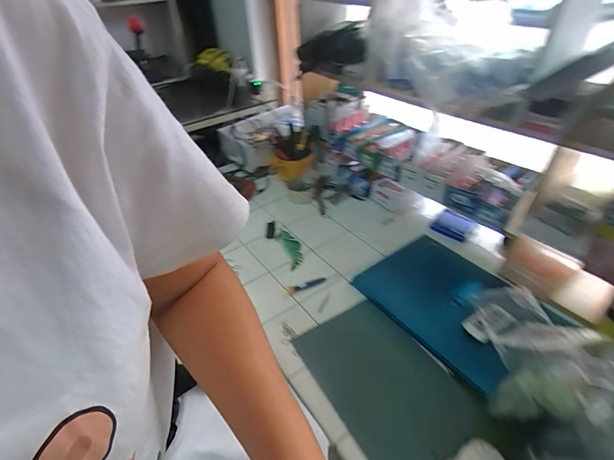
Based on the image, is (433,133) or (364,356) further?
(433,133)

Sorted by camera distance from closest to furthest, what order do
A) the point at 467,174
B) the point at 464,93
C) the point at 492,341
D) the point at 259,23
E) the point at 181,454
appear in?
the point at 181,454 < the point at 492,341 < the point at 464,93 < the point at 467,174 < the point at 259,23

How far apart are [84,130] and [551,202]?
0.684 m

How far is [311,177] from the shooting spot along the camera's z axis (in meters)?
0.966

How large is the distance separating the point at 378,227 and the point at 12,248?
0.785 meters

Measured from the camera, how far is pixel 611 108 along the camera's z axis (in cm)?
44.7

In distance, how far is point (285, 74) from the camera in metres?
1.239

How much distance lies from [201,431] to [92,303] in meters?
0.241

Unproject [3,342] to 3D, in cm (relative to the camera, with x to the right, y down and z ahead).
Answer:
(-12.7, 4.7, 14.2)

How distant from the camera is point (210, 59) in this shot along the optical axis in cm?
132.8

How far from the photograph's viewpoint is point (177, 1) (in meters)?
1.264

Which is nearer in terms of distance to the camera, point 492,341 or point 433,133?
point 492,341

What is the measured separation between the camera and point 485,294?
23.96 inches

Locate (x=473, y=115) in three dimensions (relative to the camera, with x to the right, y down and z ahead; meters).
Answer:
(0.311, -0.213, 0.631)

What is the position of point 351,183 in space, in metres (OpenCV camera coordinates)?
(0.127, -0.132, 0.969)

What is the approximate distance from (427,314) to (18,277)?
0.622 metres

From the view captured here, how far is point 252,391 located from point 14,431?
128mm

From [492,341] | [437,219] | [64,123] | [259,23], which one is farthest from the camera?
[259,23]

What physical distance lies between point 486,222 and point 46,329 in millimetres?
716

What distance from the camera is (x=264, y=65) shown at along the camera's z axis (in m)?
1.257

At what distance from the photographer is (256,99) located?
1165 mm

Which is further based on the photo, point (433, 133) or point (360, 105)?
point (360, 105)

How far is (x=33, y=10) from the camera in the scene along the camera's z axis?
147 mm
